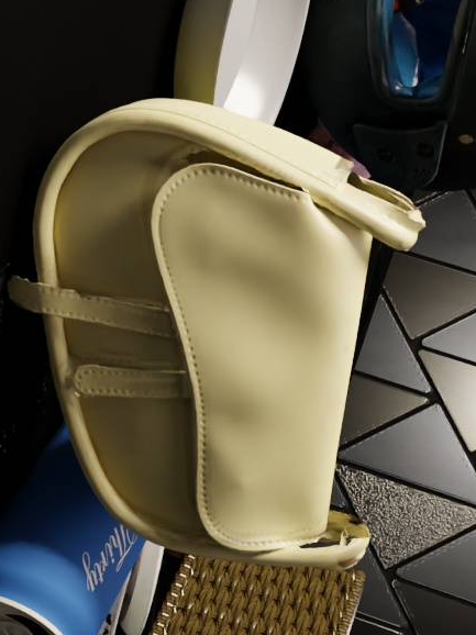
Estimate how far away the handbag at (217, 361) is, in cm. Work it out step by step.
Edges: (205, 103), (205, 557)
Physical size ≈ 23.1 cm
Size in pixels = 557 − 103 = 454 px
Focal length ≈ 1010 px
Depth = focal length × physical size ÷ size in pixels = 1010 × 23.1 ÷ 454 = 51.4 cm
